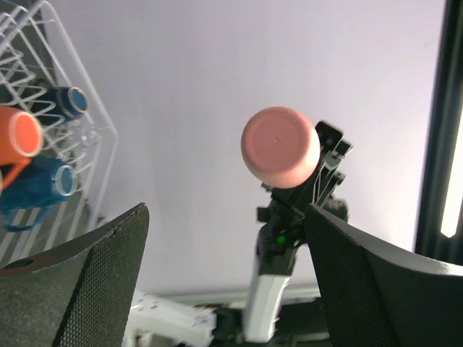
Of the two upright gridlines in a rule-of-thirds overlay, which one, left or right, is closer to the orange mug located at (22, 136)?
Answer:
left
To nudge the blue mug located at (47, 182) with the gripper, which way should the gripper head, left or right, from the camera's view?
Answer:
left
